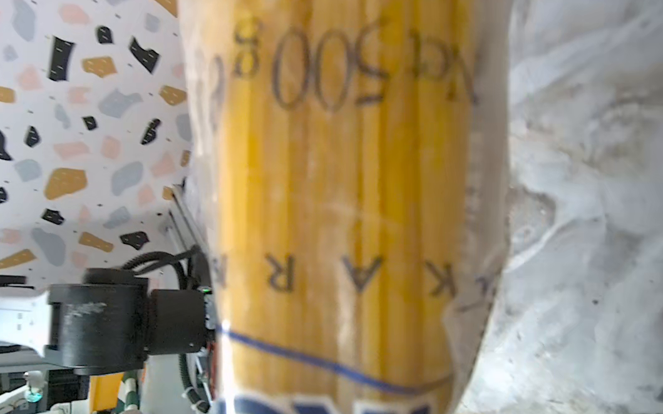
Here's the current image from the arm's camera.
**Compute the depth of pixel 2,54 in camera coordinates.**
Roughly 22.1 inches.

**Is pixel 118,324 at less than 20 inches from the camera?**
Yes

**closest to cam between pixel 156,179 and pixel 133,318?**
Pixel 133,318.

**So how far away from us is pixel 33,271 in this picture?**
Around 25.5 inches.

